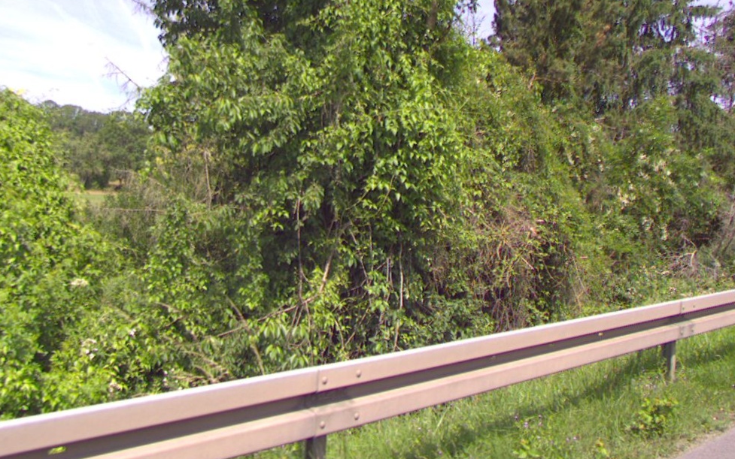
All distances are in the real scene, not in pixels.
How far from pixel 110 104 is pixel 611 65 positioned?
1803 cm

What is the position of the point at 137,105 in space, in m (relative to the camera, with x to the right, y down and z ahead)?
(-2.43, -1.26, 7.62)

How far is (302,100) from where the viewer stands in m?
7.32

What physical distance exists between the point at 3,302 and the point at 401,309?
190 inches

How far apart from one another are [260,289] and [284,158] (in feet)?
4.88

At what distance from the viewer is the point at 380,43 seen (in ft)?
26.7

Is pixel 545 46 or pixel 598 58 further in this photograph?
pixel 598 58

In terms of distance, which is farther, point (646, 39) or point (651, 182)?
point (646, 39)

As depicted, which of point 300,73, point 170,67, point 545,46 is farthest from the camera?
point 545,46

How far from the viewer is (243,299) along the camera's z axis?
785 centimetres

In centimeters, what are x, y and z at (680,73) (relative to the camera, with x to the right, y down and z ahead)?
(1033, -508, 2664)

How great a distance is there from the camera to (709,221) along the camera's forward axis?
31623 mm

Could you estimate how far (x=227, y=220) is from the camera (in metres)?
7.51

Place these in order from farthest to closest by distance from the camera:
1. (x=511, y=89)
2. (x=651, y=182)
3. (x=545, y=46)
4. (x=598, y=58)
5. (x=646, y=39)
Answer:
1. (x=646, y=39)
2. (x=598, y=58)
3. (x=545, y=46)
4. (x=651, y=182)
5. (x=511, y=89)

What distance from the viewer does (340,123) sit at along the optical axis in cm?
762

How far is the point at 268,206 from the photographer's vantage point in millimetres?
7352

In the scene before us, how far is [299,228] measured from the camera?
8454mm

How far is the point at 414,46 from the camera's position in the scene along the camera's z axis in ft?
28.5

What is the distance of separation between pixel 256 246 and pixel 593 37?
1711cm

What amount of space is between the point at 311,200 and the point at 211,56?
1.60m

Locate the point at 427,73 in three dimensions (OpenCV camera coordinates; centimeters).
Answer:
(62, -161, 815)

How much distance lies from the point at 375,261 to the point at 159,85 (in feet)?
10.8

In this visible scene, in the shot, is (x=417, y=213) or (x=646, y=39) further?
(x=646, y=39)
